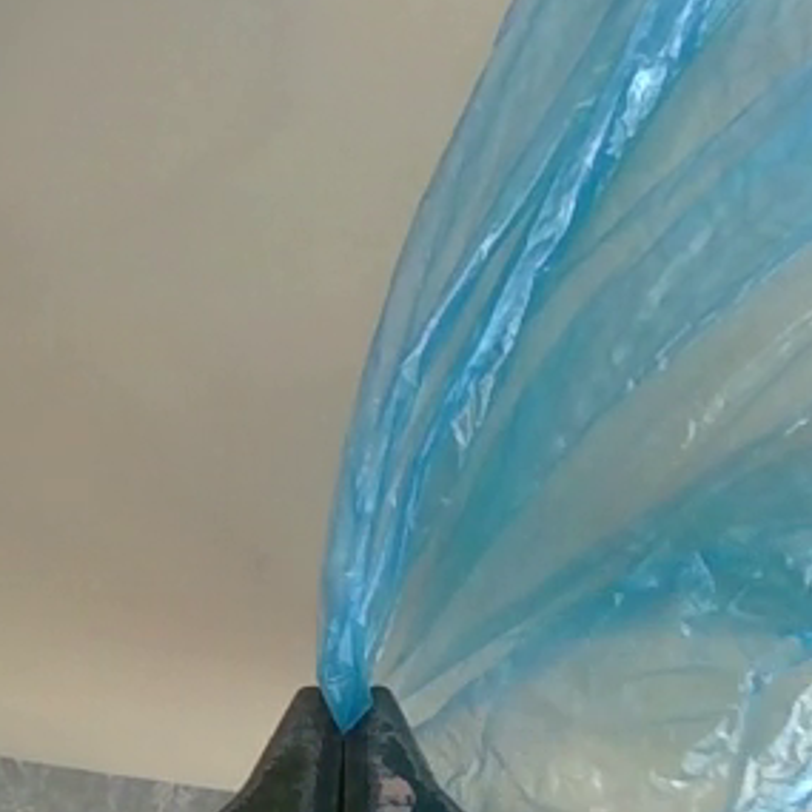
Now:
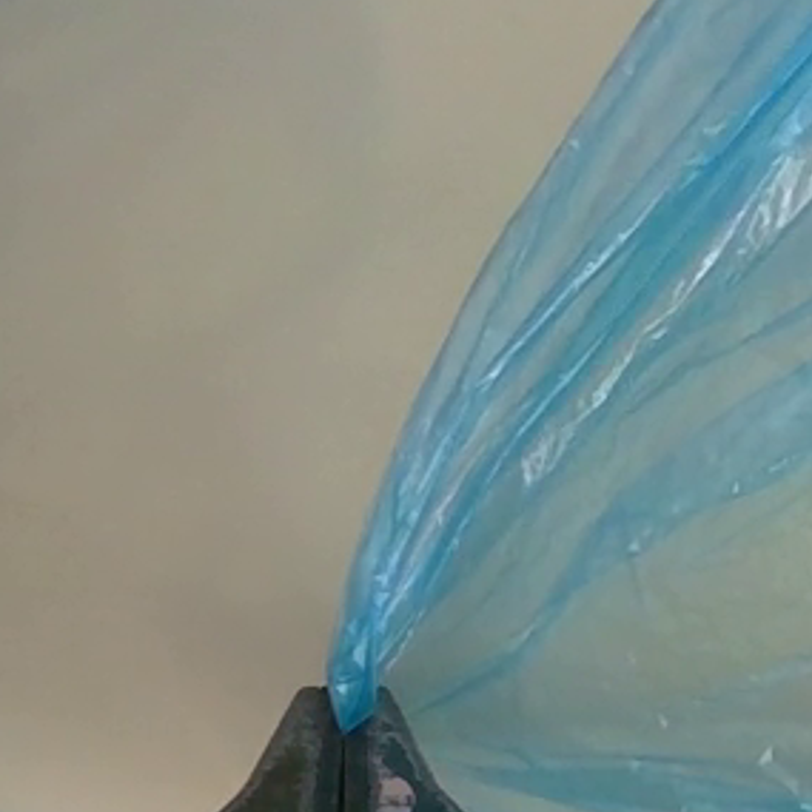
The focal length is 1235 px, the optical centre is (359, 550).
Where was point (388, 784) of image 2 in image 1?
on the gripper
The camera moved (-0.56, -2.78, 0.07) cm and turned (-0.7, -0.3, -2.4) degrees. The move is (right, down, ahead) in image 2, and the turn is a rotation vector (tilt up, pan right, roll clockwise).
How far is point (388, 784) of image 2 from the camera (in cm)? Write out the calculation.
Same point in image 1: it moves with the camera, so can't triangulate
Depth ≈ 10.8 cm
